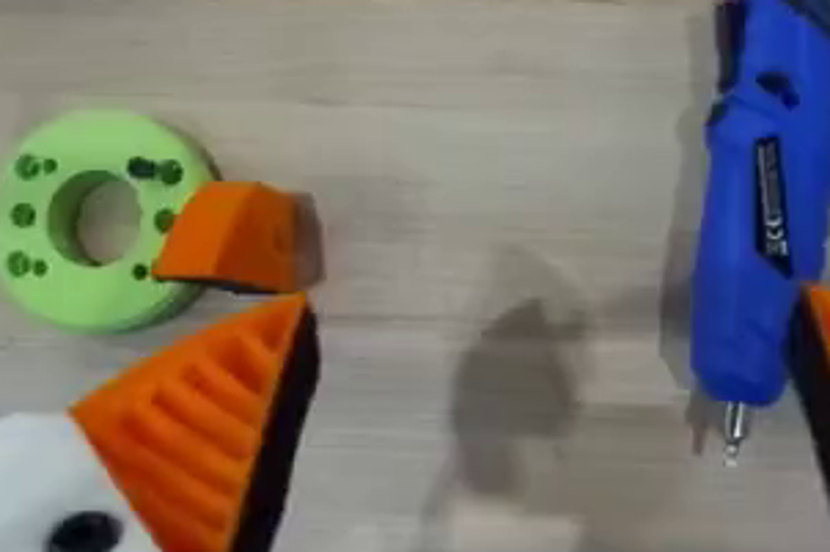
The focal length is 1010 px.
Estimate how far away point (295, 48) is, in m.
0.41
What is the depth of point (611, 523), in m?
0.39
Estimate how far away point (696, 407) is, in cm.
39.2
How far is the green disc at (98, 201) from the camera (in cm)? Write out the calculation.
Actual size ~ 8.7 cm
Edges: (83, 330), (110, 110)
Size in pixels = sqrt((110 - 83)**2 + (330 - 110)**2) = 222 px
Distance = focal length * actual size / size in pixels = 1010 * 8.7 / 222 = 39.6 cm
